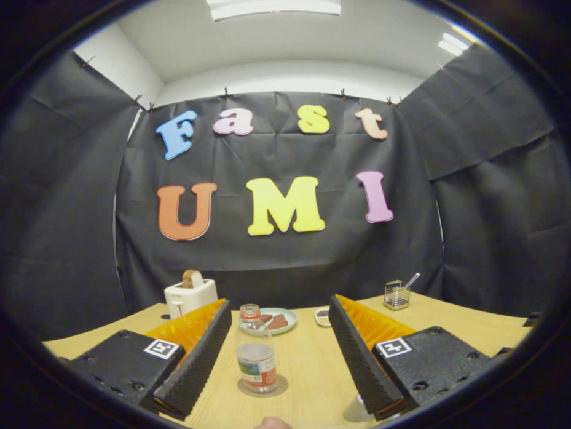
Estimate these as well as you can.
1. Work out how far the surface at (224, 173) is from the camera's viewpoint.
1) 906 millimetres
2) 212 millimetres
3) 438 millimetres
1) 906 millimetres
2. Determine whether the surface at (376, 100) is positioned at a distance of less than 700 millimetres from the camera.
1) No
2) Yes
1) No
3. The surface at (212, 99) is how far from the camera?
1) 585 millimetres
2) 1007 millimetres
2) 1007 millimetres
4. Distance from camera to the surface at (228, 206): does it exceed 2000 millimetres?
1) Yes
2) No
2) No
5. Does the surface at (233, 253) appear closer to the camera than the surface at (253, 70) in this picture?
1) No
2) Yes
2) Yes
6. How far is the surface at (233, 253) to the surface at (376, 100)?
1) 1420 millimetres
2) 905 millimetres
1) 1420 millimetres
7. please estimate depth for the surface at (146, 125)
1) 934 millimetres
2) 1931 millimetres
1) 934 millimetres
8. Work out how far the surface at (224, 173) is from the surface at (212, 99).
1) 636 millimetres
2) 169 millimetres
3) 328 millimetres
1) 636 millimetres
